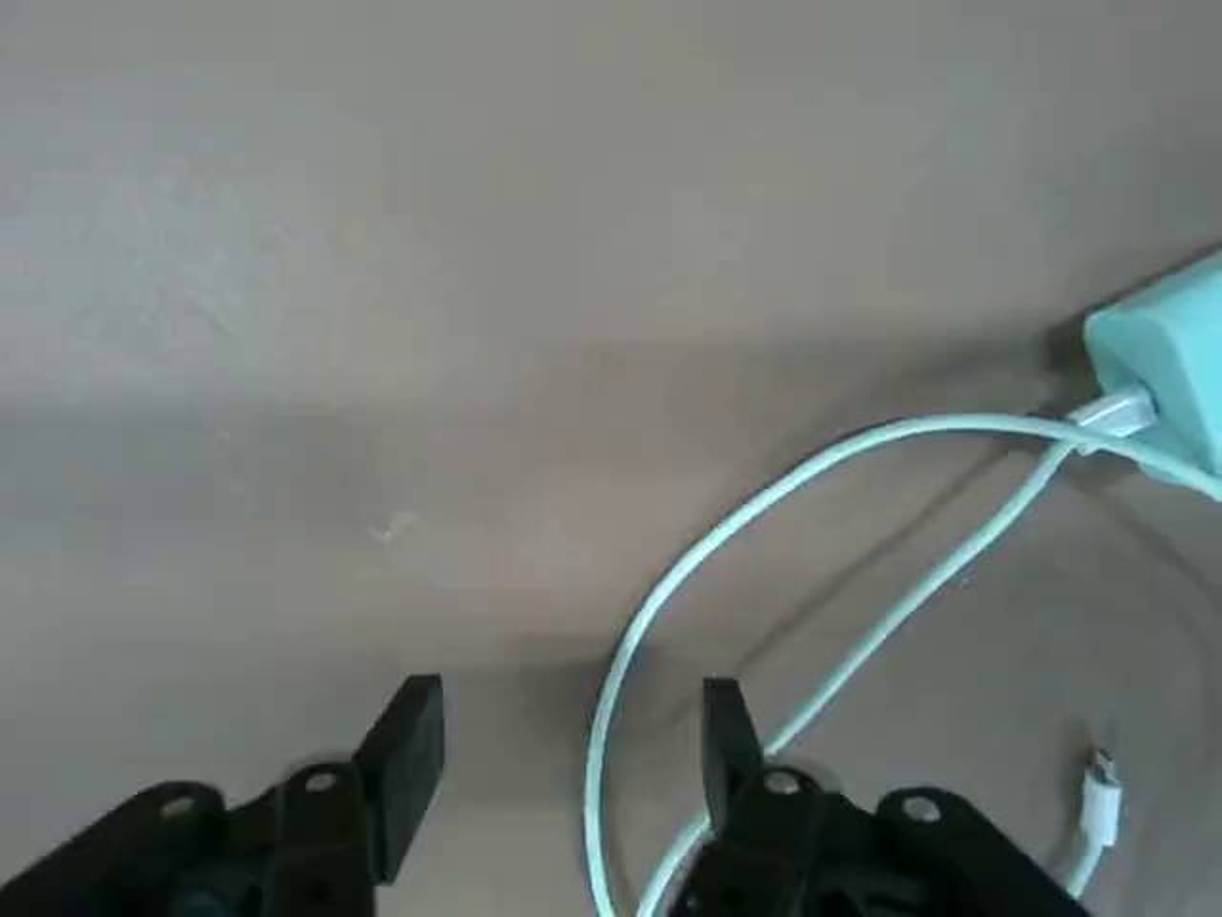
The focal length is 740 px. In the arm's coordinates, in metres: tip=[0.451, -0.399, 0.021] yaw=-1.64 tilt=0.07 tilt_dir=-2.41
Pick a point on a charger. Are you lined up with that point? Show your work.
Charger: at (1165, 365)
Going straight down, the gripper lands at: (577, 654)
Error right in the picture: about 0.122 m
Error up in the picture: about 0.071 m
Picture right, in the arm's axes = (cos(yaw), sin(yaw)) = (cos(-1.64), sin(-1.64)) = (-0.069, -0.998)
Picture up, in the arm's axes = (-sin(yaw), cos(yaw)) = (0.998, -0.069)
Move = error right * picture right + error up * picture up = 0.122 * (-0.069, -0.998) + 0.071 * (0.998, -0.069) = (0.062, -0.127) m
Goal = tip + move = (0.451, -0.399) + (0.062, -0.127) = (0.513, -0.526) m
Length of the move = sqrt(0.062^2 + (-0.127)^2) = 0.141 m
Lined up (within 0.02 m)? 0.141 >= 0.02, so no
